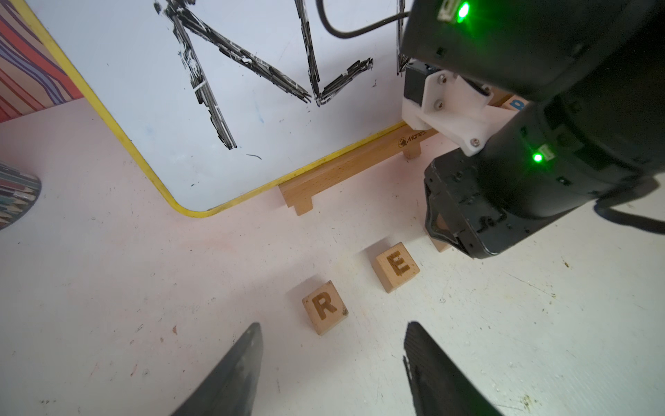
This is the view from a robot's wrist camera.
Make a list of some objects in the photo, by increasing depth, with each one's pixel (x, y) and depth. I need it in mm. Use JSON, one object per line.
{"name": "whiteboard with yellow frame", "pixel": [220, 104], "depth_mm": 178}
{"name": "wooden letter block", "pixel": [325, 307], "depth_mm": 192}
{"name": "wooden letter block", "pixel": [395, 266], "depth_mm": 206}
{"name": "wooden board stand", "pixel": [298, 192], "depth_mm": 216}

